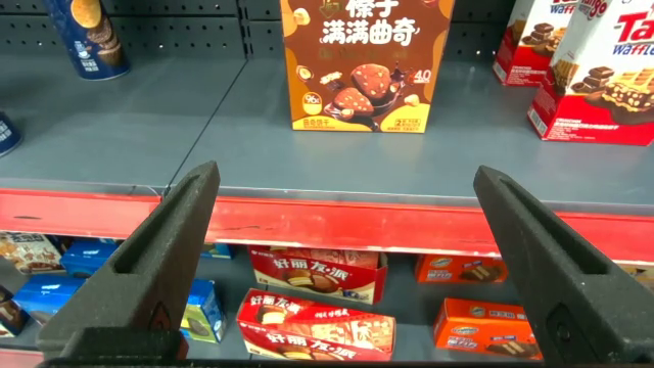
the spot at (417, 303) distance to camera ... 0.660 m
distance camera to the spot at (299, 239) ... 0.288 m
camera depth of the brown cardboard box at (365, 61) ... 0.295 m
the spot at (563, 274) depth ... 0.078 m
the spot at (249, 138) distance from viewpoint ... 0.342 m
